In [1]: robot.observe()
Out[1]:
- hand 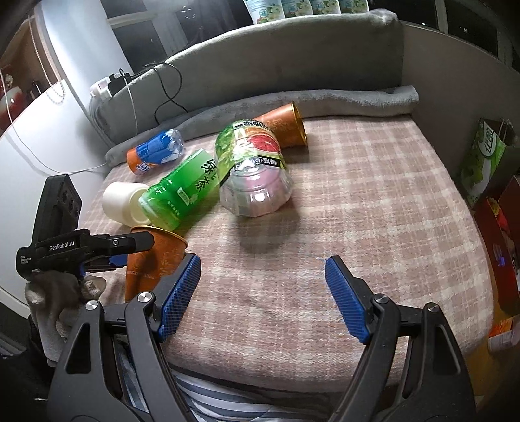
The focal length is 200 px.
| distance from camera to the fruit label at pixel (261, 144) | 20.5 centimeters. |
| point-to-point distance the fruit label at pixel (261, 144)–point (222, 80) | 26.4 centimeters. |
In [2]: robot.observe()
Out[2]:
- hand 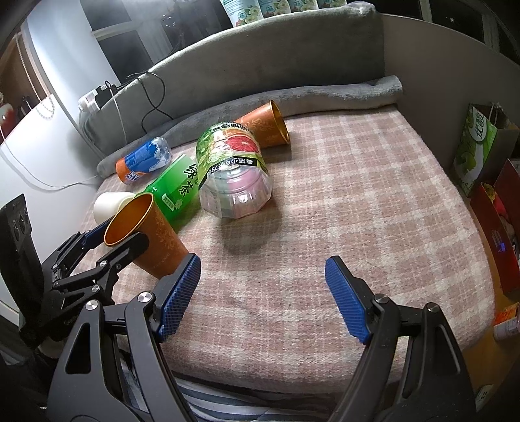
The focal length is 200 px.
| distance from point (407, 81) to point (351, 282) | 44.9 centimeters. |
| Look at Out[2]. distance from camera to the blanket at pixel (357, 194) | 20.7 centimeters. |
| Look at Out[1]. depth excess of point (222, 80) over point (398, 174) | 14.1 centimeters. |
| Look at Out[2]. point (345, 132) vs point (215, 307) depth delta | 10.1 centimeters. |
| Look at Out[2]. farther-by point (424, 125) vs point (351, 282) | 26.6 centimeters. |
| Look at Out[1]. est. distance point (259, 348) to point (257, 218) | 14.6 centimeters. |
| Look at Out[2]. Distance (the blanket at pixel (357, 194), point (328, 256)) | 8.1 centimeters. |
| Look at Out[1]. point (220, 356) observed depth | 14.8 centimeters. |
